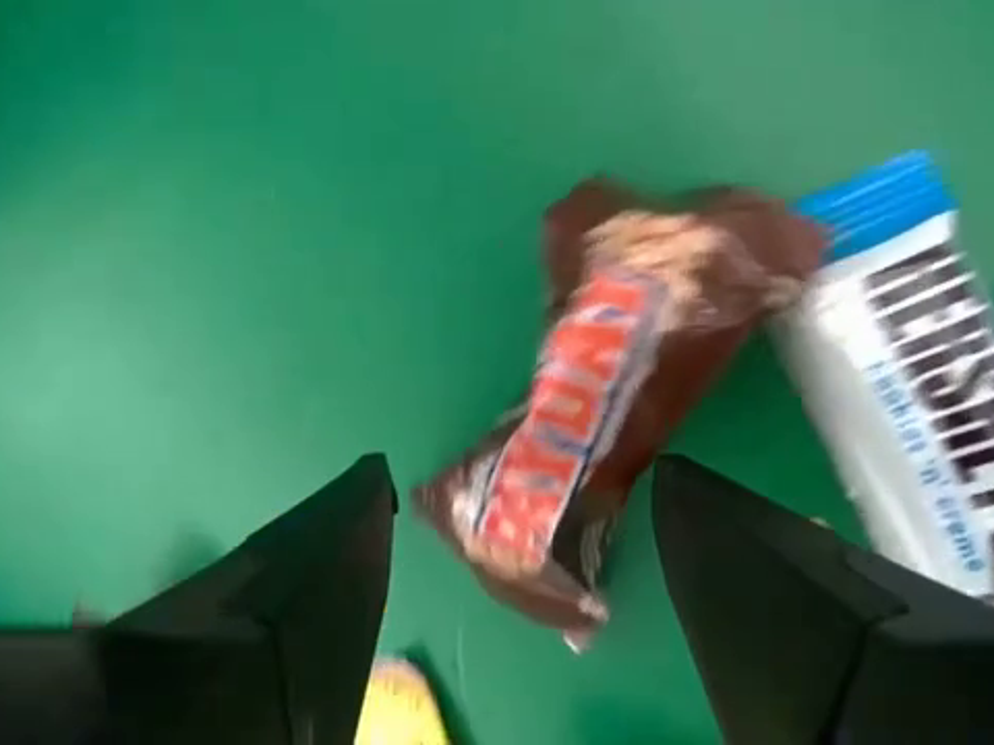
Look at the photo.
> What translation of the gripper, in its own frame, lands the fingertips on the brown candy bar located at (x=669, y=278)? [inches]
right: 0.8 / up: 1.3 / forward: 0.3
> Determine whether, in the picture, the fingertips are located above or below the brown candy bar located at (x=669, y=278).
below
